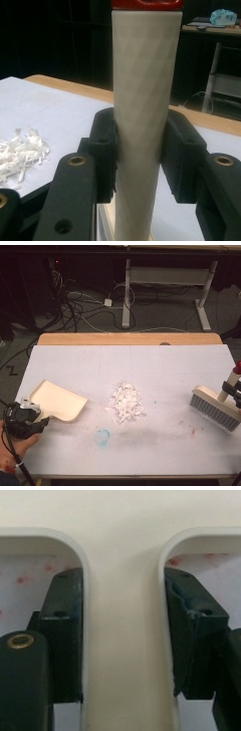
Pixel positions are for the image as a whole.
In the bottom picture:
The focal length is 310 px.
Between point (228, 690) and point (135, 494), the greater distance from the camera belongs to point (135, 494).
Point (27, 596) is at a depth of 15.0 centimeters.
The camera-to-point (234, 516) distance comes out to 11.3 centimeters.
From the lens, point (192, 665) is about 7.3 centimeters away.
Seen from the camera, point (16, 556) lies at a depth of 15.6 centimeters.
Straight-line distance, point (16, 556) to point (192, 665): 11.6 centimeters.
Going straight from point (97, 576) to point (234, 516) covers 5.5 centimeters.
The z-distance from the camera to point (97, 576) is 10.5 centimeters.
